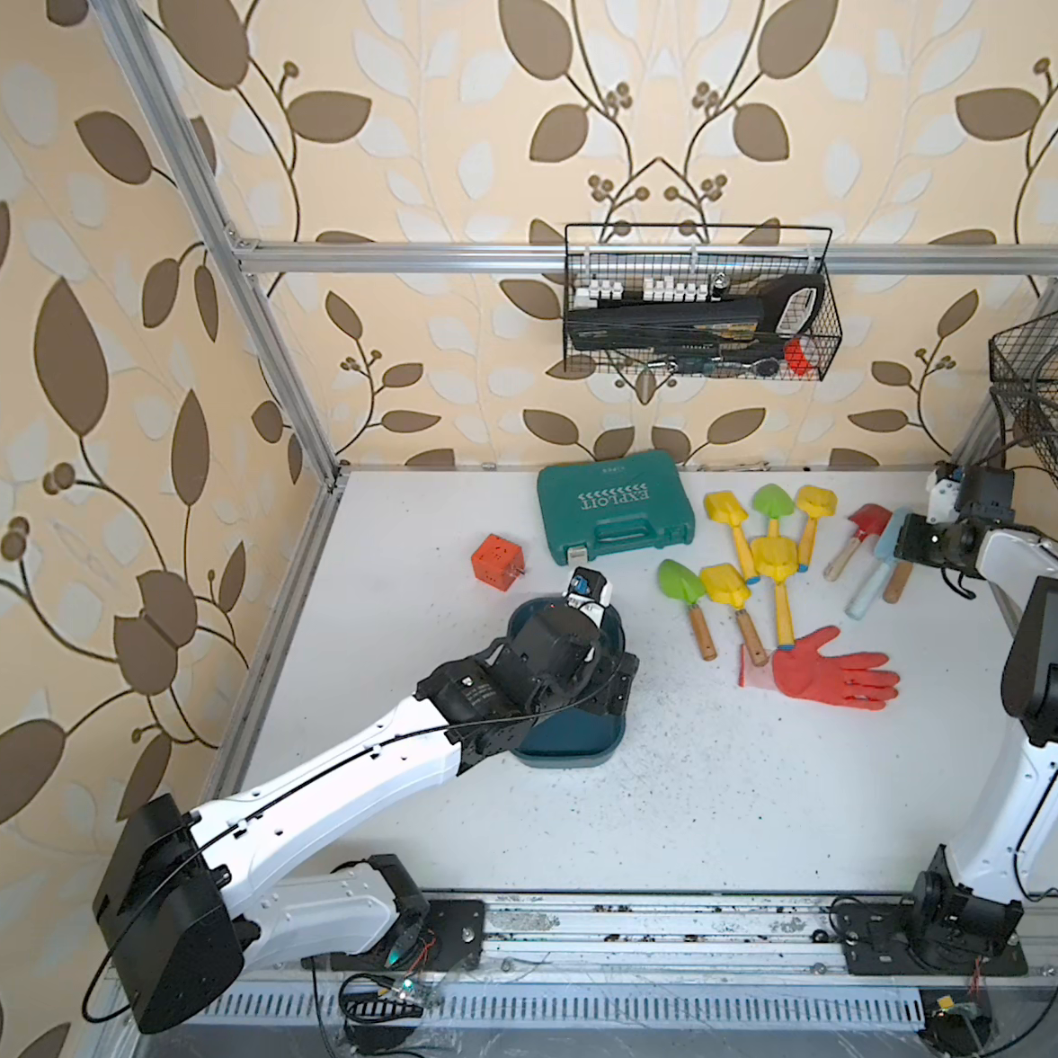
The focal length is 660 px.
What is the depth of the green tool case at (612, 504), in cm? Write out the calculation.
Physical size: about 25.0 cm
Edge pixels: (541, 516), (684, 493)
Apparent size = sqrt((684 - 541)^2 + (516 - 493)^2) = 145 px
Distance from the camera = focal length * physical size / apparent size = 660 * 25.0 / 145 = 113.8 cm
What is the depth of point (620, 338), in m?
0.852
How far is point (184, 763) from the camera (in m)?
0.859
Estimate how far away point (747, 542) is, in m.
1.102
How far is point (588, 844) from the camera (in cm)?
82.5
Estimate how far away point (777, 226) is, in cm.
91.5
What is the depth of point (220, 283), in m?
0.948
